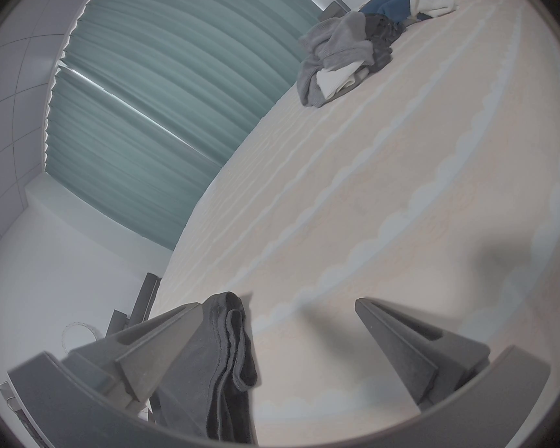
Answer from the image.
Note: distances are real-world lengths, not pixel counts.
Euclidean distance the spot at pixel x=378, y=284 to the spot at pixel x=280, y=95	161 centimetres
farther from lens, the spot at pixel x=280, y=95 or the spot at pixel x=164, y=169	the spot at pixel x=164, y=169
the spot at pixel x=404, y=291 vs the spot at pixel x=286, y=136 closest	the spot at pixel x=404, y=291
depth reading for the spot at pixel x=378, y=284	9 centimetres
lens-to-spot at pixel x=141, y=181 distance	154 centimetres
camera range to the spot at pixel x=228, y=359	13 centimetres
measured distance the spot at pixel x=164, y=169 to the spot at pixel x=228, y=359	194 centimetres
